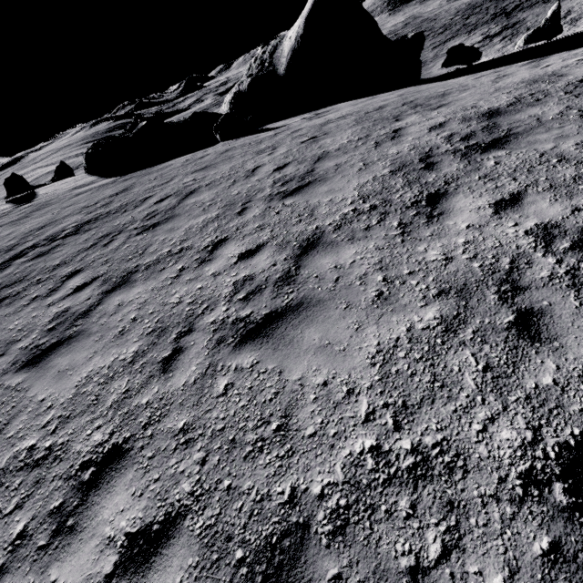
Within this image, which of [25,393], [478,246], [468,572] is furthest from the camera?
[25,393]

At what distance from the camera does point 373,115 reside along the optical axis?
10078 millimetres

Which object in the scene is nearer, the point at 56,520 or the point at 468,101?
the point at 56,520

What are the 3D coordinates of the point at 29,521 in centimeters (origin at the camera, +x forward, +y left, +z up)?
(290, 261, -229)

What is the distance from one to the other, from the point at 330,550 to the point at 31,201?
2185 centimetres

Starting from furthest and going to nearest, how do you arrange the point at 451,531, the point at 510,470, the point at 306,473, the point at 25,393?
1. the point at 25,393
2. the point at 306,473
3. the point at 510,470
4. the point at 451,531

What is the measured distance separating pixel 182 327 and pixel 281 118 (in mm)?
18337

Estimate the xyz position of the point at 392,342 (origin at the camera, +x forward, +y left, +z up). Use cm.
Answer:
(310, -107, -54)

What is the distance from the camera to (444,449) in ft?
7.45

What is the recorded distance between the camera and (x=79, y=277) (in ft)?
22.9

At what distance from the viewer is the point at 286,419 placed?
284 centimetres

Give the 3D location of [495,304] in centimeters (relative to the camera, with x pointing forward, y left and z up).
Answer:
(305, -213, -14)

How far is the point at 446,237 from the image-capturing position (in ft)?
13.3

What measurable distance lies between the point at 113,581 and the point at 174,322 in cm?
292

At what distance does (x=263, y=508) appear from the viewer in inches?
92.8

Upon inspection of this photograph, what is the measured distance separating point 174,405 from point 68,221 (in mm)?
11064

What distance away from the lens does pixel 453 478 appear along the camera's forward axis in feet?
6.97

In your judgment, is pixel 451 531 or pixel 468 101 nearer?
pixel 451 531

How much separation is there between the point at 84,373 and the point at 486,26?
61.8 meters

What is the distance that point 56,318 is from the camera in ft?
19.2

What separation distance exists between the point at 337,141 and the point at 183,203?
4.91 m

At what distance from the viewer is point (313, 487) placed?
2.36m

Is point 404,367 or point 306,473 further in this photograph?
point 404,367
